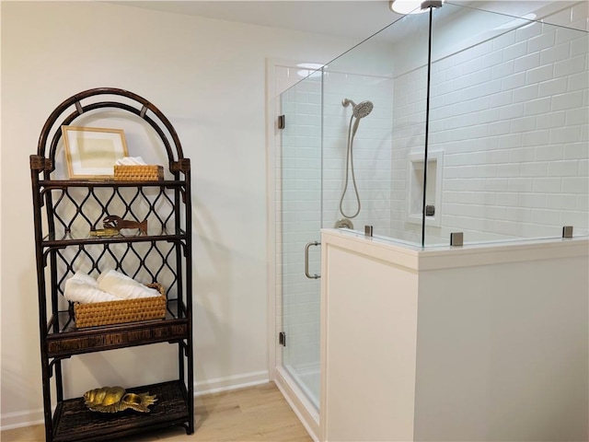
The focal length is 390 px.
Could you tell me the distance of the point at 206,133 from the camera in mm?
2348

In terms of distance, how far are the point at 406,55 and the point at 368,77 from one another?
35cm

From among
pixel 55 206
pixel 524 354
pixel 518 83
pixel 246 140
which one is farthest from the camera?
pixel 246 140

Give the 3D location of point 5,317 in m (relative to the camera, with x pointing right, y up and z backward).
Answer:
(-1.55, -0.51, -2.06)

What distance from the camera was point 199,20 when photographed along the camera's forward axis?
2.26m

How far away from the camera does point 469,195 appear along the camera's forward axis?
1.84 m

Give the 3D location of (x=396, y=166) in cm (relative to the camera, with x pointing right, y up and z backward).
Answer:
(46, 25, -174)

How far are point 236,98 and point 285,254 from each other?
105 cm

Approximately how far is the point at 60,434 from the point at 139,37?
211 cm

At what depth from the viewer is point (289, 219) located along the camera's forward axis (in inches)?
99.3

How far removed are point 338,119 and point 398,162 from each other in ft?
1.69

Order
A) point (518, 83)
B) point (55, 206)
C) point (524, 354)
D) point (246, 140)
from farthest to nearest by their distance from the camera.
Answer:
point (246, 140)
point (55, 206)
point (518, 83)
point (524, 354)

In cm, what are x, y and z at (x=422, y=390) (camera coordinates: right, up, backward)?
(41, -54, -123)

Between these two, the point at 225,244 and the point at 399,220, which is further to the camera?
the point at 225,244

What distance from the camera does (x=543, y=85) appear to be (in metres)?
1.66

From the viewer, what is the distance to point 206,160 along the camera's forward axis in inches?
92.9

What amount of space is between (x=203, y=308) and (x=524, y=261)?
1803mm

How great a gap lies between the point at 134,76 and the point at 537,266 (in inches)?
85.5

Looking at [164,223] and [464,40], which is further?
[164,223]

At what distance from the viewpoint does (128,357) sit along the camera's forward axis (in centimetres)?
229

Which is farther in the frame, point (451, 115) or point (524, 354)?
point (451, 115)

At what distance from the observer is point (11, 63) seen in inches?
77.7

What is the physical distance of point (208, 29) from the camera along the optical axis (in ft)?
7.51
